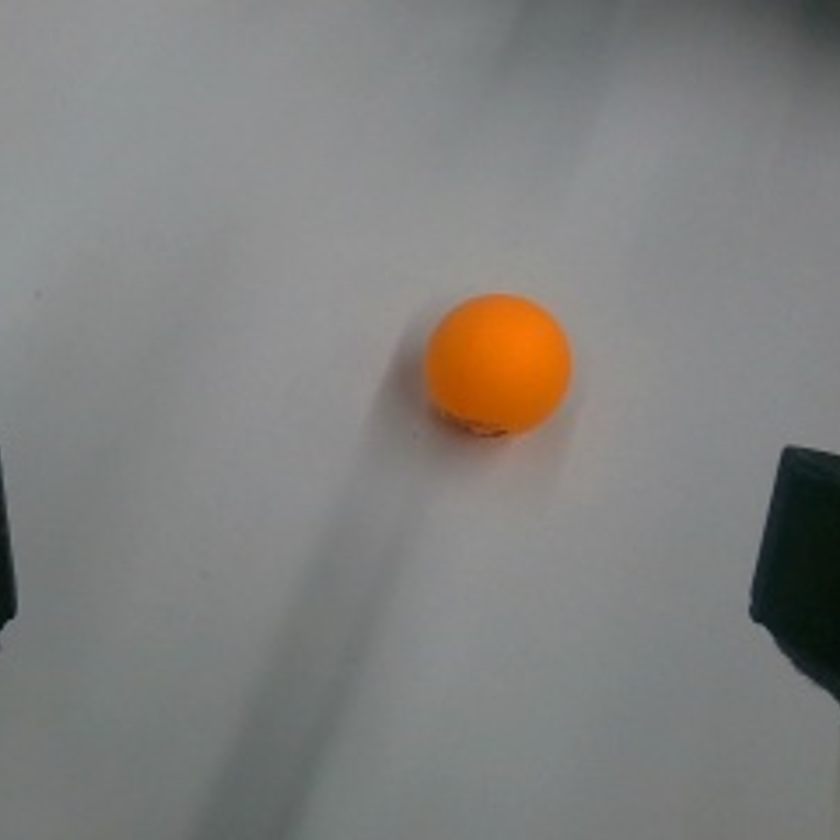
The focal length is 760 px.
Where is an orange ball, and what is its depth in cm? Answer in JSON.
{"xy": [498, 362], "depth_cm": 19.8}
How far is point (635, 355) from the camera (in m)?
0.243
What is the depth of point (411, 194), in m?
0.266
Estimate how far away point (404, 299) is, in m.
0.248
